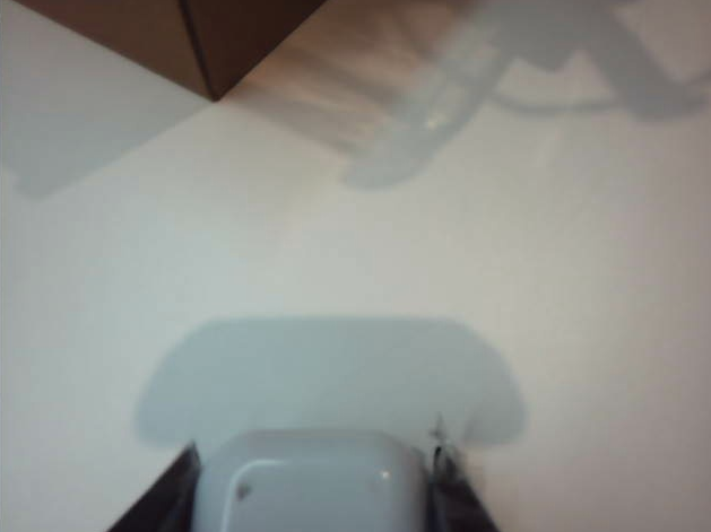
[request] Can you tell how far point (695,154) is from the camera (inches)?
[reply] ~5.9in
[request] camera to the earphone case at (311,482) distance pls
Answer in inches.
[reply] ~3.3in
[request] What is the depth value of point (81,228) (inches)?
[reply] ~5.5in
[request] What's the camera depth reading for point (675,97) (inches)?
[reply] ~6.3in
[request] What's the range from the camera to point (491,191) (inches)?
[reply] ~5.6in
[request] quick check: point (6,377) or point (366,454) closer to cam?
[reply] Point (366,454)
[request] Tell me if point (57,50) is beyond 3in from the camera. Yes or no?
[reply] Yes
